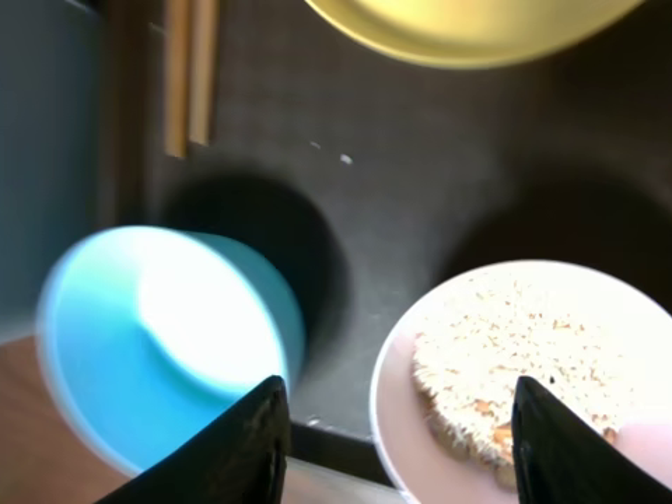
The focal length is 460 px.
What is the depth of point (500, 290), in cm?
18.8
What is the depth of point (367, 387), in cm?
22.6
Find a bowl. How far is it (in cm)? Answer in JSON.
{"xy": [170, 319], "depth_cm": 24.0}
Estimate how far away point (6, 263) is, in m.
0.203
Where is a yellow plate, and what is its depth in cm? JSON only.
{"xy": [450, 34], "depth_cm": 18.5}
